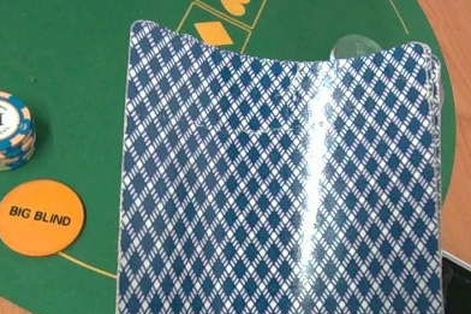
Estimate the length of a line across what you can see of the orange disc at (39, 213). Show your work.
Real size ≈ 4.8 cm
Endpoints: (39, 181), (39, 255)
Size in the image = 255 - 181 = 74 px
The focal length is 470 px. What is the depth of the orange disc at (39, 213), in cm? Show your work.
Distance = focal length · real size / size in the image = 470 · 4.8 / 74 = 30.5 cm
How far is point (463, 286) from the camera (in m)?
0.360
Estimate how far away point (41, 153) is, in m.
0.308
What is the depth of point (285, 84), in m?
0.091
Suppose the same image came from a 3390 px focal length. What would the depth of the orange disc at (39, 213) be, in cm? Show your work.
Distance = focal length · real size / size in the image = 3390 · 4.8 / 74 = 219.9 cm
